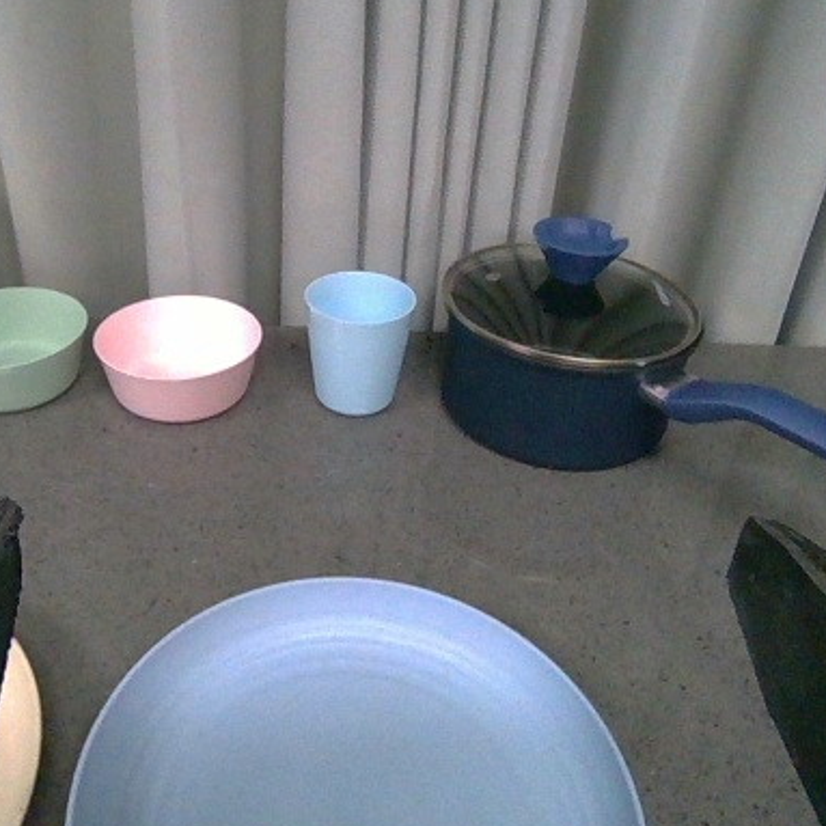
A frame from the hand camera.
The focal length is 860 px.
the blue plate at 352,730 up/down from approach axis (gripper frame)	10.7in down
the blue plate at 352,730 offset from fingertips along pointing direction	6.7in
